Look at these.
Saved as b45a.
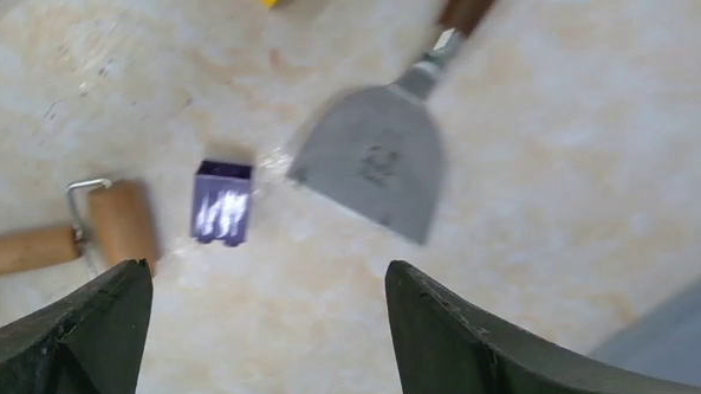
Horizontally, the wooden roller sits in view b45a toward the left.
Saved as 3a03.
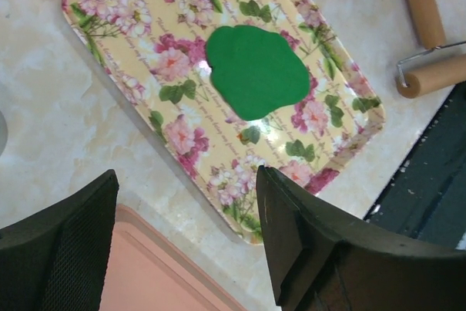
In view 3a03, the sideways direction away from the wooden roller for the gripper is left.
